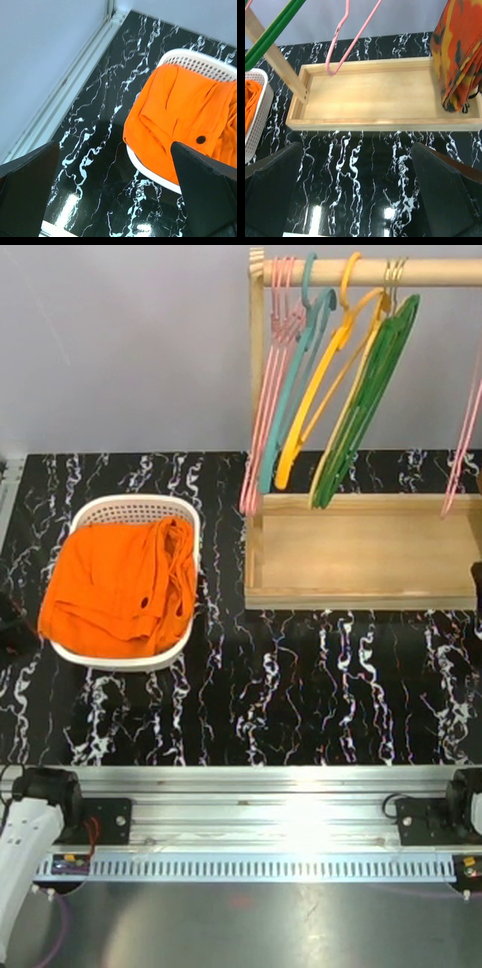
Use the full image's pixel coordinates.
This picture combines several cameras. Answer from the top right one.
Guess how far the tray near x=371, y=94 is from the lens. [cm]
64.5

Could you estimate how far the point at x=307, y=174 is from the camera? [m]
0.559

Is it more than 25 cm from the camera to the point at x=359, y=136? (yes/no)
Yes

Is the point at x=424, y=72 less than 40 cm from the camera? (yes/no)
No

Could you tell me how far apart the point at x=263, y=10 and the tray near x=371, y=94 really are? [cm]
50.3

